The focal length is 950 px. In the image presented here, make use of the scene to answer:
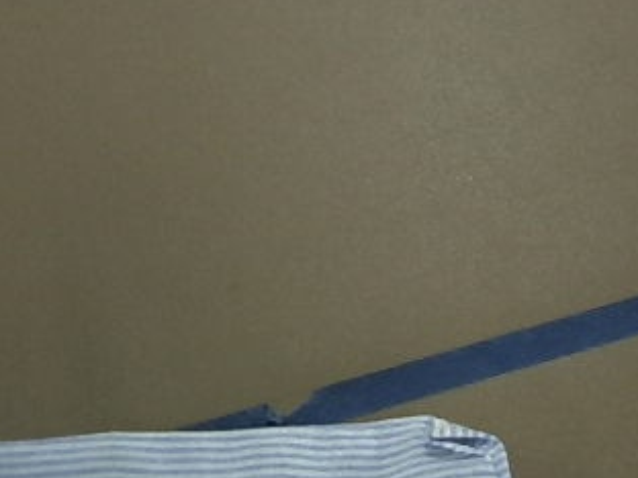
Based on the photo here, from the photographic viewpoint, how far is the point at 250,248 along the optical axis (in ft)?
0.819

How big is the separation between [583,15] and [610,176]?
0.054 metres

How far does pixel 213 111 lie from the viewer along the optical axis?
0.271m

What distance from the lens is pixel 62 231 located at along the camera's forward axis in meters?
0.256

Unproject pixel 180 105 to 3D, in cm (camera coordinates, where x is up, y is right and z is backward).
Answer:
(3.7, -3.8, -27.3)

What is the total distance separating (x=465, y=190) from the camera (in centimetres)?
25.3

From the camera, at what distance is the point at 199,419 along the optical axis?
0.229 metres

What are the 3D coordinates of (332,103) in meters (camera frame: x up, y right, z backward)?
(0.038, 0.004, -0.269)

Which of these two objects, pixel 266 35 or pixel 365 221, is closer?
pixel 365 221

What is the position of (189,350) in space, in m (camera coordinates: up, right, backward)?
(-0.028, -0.032, -0.238)

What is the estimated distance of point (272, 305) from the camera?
0.242 meters

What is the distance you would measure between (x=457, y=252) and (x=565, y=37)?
76 millimetres

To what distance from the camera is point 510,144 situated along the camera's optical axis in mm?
258

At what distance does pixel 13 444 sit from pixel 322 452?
0.071 m

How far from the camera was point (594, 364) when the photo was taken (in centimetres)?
22.7

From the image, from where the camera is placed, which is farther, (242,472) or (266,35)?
(266,35)

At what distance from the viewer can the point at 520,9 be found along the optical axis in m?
0.279

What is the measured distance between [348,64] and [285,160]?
1.42 inches

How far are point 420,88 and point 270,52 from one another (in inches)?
1.77

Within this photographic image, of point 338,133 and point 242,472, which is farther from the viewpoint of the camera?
point 338,133

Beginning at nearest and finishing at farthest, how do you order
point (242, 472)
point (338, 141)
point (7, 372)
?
1. point (242, 472)
2. point (7, 372)
3. point (338, 141)

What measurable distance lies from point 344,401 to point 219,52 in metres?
0.112

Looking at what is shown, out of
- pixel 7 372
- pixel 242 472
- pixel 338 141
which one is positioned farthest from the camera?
pixel 338 141
